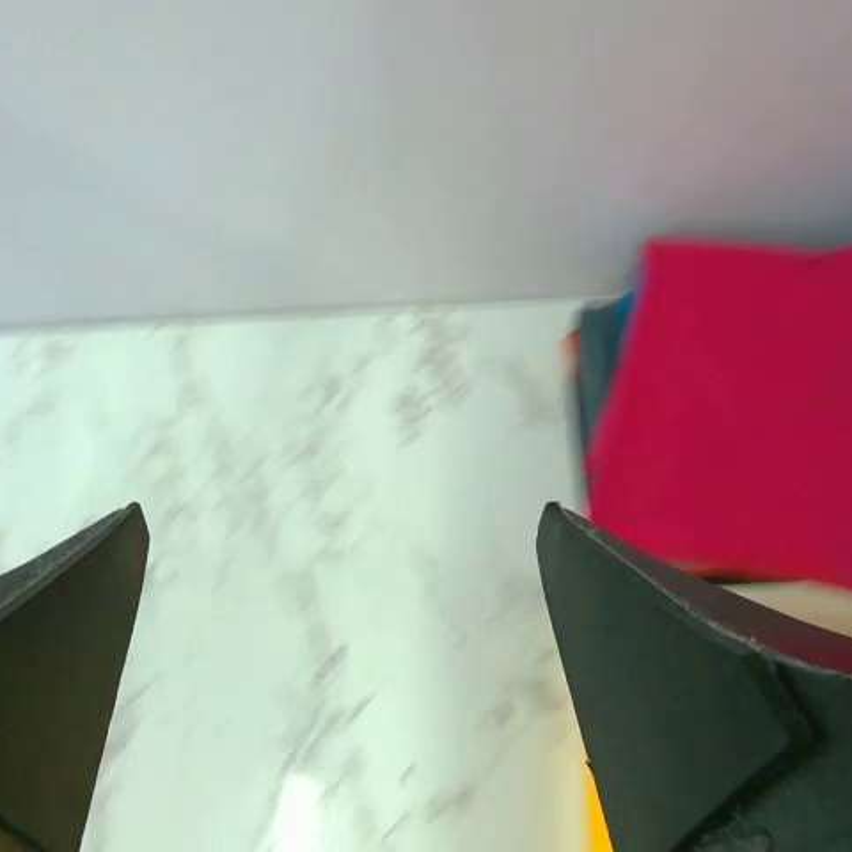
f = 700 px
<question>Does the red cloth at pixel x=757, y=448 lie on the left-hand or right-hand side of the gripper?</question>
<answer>right</answer>
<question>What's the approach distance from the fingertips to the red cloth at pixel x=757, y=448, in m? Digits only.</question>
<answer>0.192</answer>
